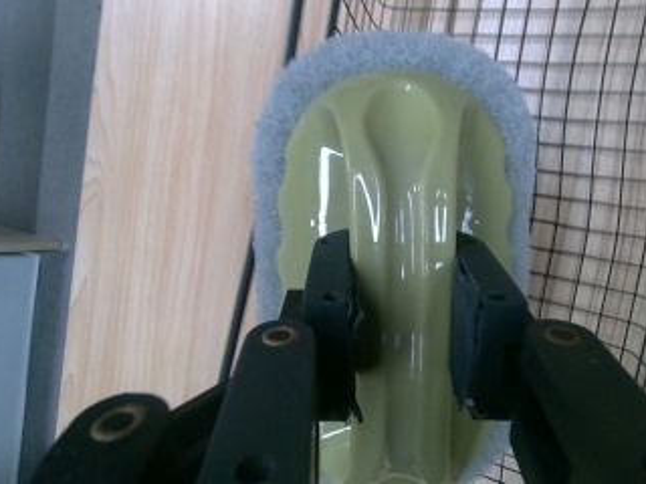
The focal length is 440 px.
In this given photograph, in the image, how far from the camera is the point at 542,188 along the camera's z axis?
0.698 feet

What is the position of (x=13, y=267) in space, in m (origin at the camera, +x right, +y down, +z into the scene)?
(-0.837, 0.069, 1.237)

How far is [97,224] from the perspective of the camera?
36.5cm

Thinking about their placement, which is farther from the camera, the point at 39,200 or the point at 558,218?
the point at 39,200

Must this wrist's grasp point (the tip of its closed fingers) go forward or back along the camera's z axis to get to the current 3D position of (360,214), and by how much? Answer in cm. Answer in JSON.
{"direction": "back", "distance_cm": 2.5}

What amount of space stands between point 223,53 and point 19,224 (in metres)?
1.443

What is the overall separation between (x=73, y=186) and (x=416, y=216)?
1.449 m

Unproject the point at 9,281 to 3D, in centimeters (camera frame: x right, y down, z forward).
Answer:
(-84.7, 10.7, 123.6)

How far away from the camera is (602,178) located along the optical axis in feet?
0.656

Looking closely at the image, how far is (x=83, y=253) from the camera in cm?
37.3

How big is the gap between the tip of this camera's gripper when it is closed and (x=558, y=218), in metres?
0.141

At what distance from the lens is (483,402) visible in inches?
3.09

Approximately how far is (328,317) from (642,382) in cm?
20.1

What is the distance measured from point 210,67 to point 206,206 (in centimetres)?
9.6

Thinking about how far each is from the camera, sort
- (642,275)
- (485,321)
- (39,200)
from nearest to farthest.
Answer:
(485,321), (642,275), (39,200)

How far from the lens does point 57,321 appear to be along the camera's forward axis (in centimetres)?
131.4

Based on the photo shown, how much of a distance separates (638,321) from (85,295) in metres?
0.388

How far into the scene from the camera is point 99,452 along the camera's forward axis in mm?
54

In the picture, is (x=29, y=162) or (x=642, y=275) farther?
(x=29, y=162)

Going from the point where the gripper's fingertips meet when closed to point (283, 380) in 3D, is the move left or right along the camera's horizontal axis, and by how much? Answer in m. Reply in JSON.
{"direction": "left", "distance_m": 0.023}

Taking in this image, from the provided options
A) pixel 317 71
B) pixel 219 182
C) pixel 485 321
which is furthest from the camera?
pixel 219 182

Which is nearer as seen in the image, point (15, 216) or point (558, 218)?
point (558, 218)

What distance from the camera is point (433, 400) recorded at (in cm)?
8.8

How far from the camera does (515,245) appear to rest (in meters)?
0.106

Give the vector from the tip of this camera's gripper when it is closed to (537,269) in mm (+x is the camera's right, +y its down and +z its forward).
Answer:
(92, 6, 103)

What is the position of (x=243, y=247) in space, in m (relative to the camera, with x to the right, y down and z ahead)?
(-0.053, 0.003, 0.299)
